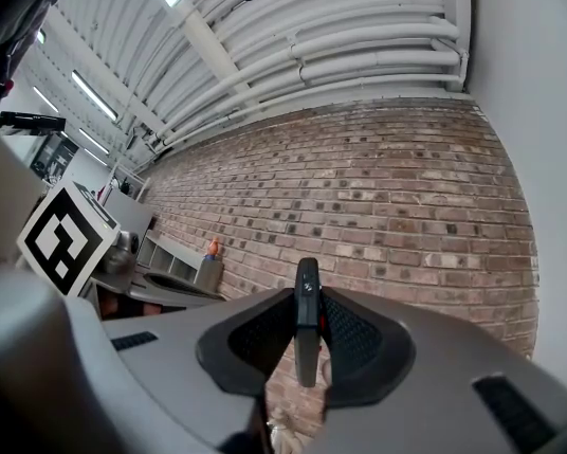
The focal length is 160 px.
So how much further back is pixel (x=271, y=247) than the remote control at (x=307, y=307), then? Measure in inches.

23.8

closest to cam between pixel (x=348, y=112) and pixel (x=359, y=304)?

pixel (x=359, y=304)

How far into the scene is pixel (x=369, y=331), counting from the camera? Measure in inches.

2.3

From the camera, how far is pixel (x=332, y=116)? Measure in inches.

32.4

Checking: how far is the remote control at (x=307, y=307) from pixel (x=271, y=247)? Measure in inches.

24.0

Pixel (x=332, y=116) is how far from pixel (x=359, y=304)? Measure in inches.

42.2

